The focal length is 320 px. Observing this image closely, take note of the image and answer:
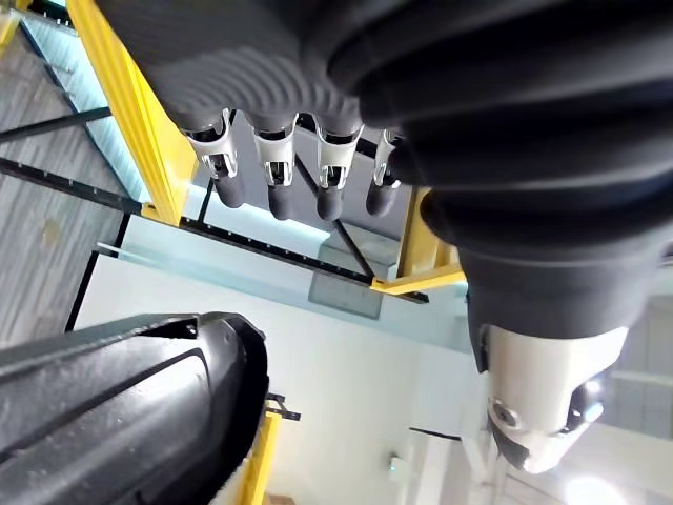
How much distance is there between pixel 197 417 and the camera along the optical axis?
0.21 metres

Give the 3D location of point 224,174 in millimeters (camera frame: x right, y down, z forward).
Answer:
(-56, -42, 150)

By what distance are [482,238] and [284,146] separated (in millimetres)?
107

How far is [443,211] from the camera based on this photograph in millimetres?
66

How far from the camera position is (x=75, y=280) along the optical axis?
5.772 feet

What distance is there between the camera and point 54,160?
52.76 inches

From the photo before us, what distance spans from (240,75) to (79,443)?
0.567ft

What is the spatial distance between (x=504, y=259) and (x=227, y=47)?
66 millimetres

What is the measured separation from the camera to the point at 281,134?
13.4 cm

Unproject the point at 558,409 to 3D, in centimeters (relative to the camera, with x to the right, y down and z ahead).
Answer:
(5.6, 3.8, 8.3)

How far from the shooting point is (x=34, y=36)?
103.2 centimetres

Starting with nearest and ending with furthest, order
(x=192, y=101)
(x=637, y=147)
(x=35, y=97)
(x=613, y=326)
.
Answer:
1. (x=637, y=147)
2. (x=613, y=326)
3. (x=192, y=101)
4. (x=35, y=97)

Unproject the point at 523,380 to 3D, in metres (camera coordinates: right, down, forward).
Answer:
(0.045, 0.030, 0.081)

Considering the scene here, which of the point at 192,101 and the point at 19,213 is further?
the point at 19,213

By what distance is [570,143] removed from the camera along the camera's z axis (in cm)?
4.5

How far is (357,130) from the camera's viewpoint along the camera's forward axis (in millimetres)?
125

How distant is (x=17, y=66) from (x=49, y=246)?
77.7 cm

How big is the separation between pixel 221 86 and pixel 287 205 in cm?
10.7

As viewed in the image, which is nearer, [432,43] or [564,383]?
[432,43]

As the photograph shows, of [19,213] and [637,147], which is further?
[19,213]

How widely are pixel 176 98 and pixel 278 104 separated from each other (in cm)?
2.7

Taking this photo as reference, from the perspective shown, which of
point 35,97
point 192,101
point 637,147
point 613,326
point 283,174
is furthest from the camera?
point 35,97

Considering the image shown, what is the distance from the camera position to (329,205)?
0.18 metres
